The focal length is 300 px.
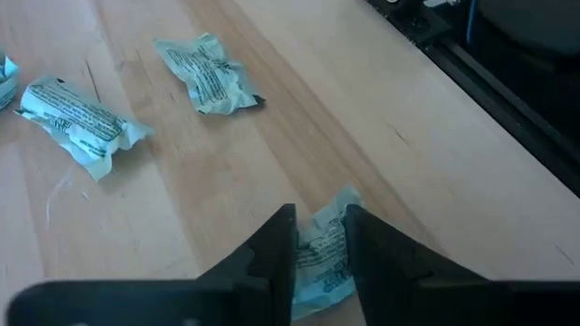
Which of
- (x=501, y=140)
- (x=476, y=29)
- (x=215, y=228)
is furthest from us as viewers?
(x=476, y=29)

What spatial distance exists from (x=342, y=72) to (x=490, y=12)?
88 mm

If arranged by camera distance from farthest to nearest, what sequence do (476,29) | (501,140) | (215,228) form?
1. (476,29)
2. (501,140)
3. (215,228)

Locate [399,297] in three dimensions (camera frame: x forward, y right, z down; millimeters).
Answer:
(63, 23, 29)

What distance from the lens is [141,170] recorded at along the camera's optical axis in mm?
120

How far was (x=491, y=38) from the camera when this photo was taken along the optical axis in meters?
0.150

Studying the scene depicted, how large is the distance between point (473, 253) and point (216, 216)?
9.5 cm

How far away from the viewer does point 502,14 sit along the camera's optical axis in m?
0.155

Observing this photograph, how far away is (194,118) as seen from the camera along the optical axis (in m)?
0.132

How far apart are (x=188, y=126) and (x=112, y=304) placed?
10.2cm

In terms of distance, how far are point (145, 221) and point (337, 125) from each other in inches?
3.37

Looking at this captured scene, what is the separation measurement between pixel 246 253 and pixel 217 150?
0.211 ft

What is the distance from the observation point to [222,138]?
5.01 inches

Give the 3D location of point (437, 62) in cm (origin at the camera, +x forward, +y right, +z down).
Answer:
(15.0, 7.4, -5.1)

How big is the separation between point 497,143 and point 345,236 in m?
0.082

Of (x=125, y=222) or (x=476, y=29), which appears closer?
(x=125, y=222)

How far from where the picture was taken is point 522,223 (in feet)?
0.367

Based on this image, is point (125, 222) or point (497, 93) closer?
point (125, 222)

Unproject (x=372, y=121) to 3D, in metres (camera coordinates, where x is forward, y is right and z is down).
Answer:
(0.133, 0.036, -0.018)

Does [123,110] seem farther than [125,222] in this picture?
Yes

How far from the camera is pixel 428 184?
0.119 m

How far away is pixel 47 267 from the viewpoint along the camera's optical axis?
0.102 metres

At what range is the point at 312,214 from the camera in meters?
0.112
